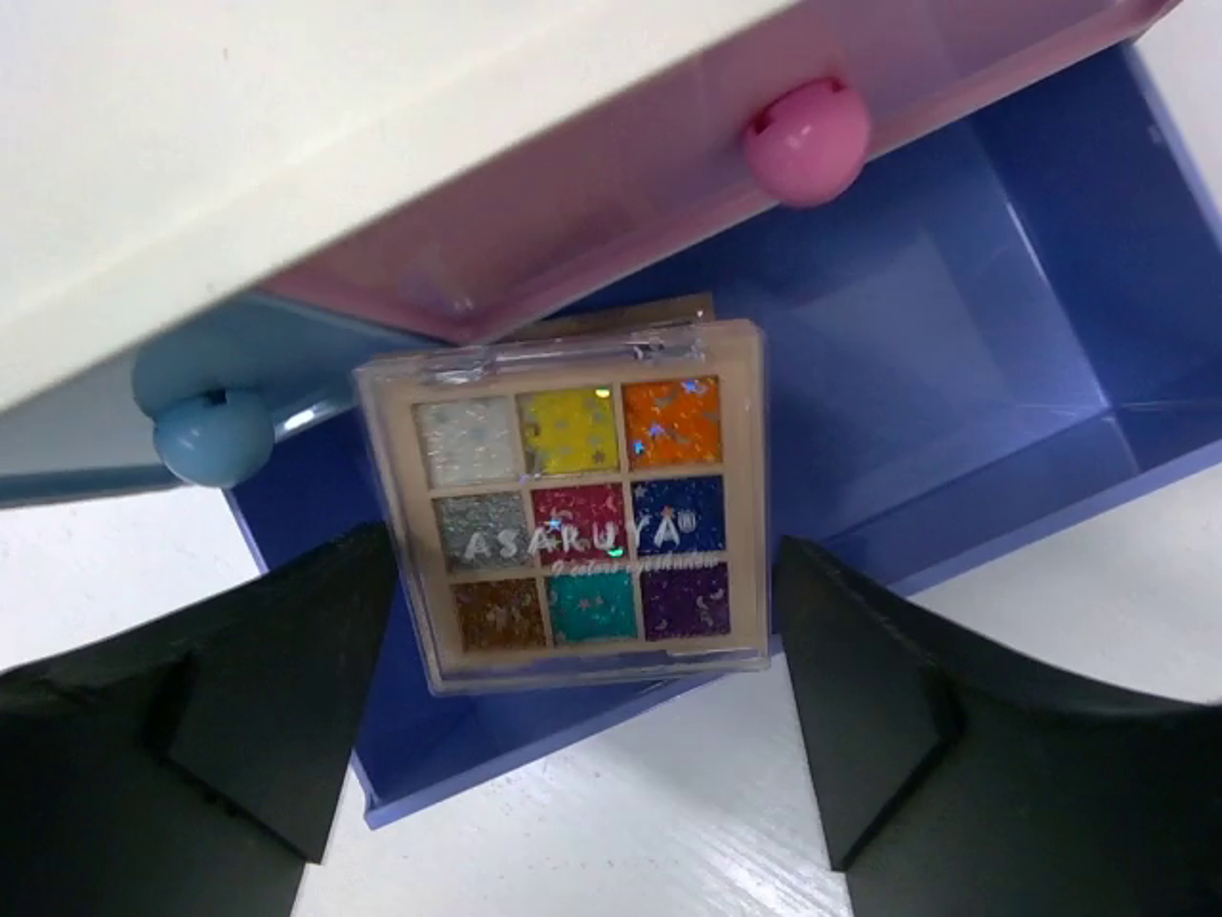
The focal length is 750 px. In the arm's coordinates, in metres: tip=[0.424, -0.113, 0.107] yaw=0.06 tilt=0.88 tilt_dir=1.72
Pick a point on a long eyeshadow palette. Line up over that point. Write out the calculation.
Long eyeshadow palette: pixel (575, 482)
Going straight down, the gripper lands at: (580, 549)
Offset right in the image ≈ 0.001 m
Offset up in the image ≈ 0.014 m
Image right, in the arm's axes = (cos(yaw), sin(yaw)) = (cos(0.06), sin(0.06)) = (0.998, 0.060)
Image up, in the arm's axes = (-sin(yaw), cos(yaw)) = (-0.060, 0.998)
Move = offset right × image right + offset up × image up = 0.001 × (0.998, 0.060) + 0.014 × (-0.060, 0.998) = (0.000, 0.014) m
Goal = tip + move = (0.424, -0.113) + (0.000, 0.014) = (0.424, -0.099) m
Length of the move = √(0.000² + 0.014²) = 0.014 m
Lined up before moving (within 0.02 m)? 0.014 < 0.02, so yes
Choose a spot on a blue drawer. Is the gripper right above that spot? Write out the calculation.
Blue drawer: pixel (990, 323)
Going straight down, the gripper lands at: (580, 549)
Offset right in the image ≈ 0.110 m
Offset up in the image ≈ 0.060 m
Image right, in the arm's axes = (cos(yaw), sin(yaw)) = (cos(0.06), sin(0.06)) = (0.998, 0.060)
Image up, in the arm's axes = (-sin(yaw), cos(yaw)) = (-0.060, 0.998)
Move = offset right × image right + offset up × image up = 0.110 × (0.998, 0.060) + 0.060 × (-0.060, 0.998) = (0.106, 0.066) m
Goal = tip + move = (0.424, -0.113) + (0.106, 0.066) = (0.530, -0.047) m
Length of the move = √(0.106² + 0.066²) = 0.125 m
Lined up (within 0.02 m)? 0.125 ≥ 0.02, so no
